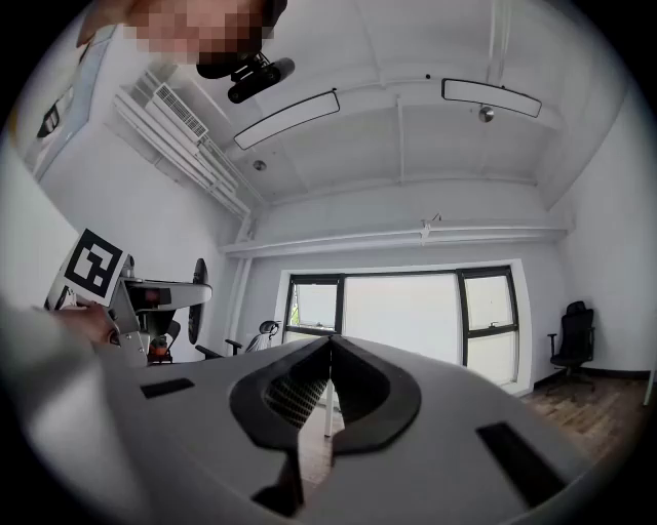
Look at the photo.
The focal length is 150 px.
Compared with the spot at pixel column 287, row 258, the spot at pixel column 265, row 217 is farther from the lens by 0.38 m.
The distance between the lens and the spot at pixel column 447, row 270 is 1.84 m.
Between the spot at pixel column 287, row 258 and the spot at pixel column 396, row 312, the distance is 1.80 m.
